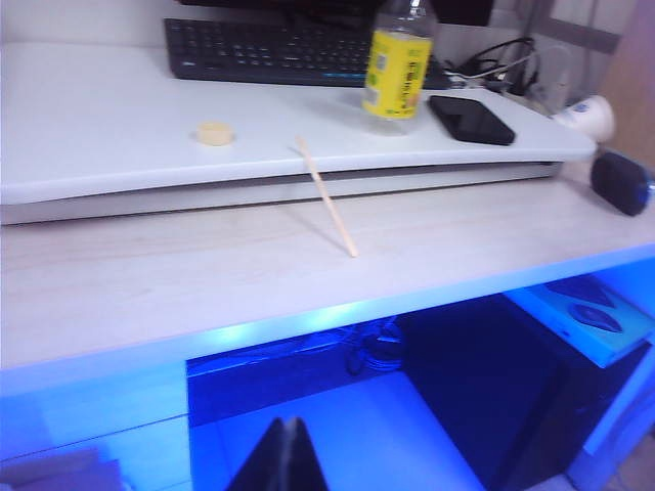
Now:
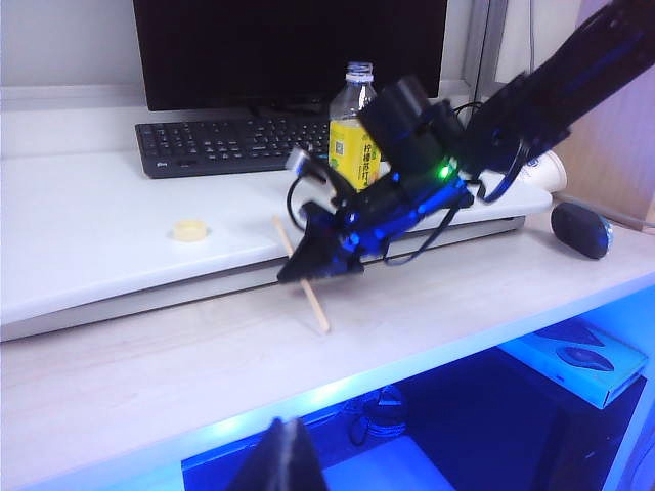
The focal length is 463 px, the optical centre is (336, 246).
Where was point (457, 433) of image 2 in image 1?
[453, 374]
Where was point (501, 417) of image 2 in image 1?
[500, 364]
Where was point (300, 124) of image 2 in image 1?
[336, 38]
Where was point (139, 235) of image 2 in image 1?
[161, 133]
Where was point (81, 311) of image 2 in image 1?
[98, 202]
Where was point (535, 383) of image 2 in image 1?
[540, 335]
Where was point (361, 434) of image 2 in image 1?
[358, 365]
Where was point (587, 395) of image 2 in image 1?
[591, 353]
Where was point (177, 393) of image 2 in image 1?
[191, 294]
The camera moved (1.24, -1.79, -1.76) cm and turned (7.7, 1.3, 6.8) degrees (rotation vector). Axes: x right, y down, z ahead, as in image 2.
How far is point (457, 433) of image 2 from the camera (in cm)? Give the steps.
Match in image 1: (453, 374)
Lens distortion: small
With the camera's turn undone = (453, 374) rotated by (-7.7, -1.3, -6.8) degrees = (466, 428)
Parallax in x = 466 − 457 = 9 px, too small to triangulate
Depth by eye ≈ 105.8 cm
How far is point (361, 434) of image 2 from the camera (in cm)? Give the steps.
Match in image 1: (358, 365)
Lens distortion: small
With the camera's turn undone = (358, 365) rotated by (-7.7, -1.3, -6.8) degrees = (367, 431)
Parallax in x = 367 − 361 = 6 px, too small to triangulate
Depth by eye ≈ 120.0 cm
